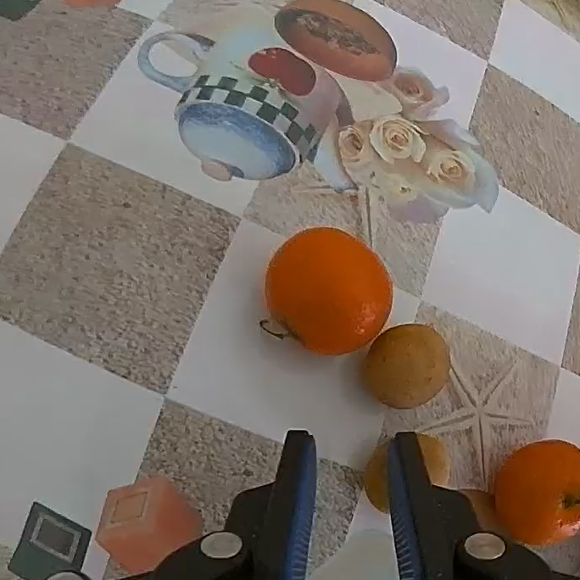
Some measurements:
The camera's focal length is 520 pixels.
Before the grasp: does the orange at x=329, y=291 fit within a 2 cm grip aperture?
A: Yes
B: No
Answer: B: No
Determine the physical width of the small brown fruit at x=404, y=371.
Answer: 2.4 cm
Can you estimate how far the small brown fruit at x=404, y=371 is from the orange at x=329, y=291?
A: 1.4 cm
B: 3.2 cm
C: 2.2 cm
Answer: B: 3.2 cm
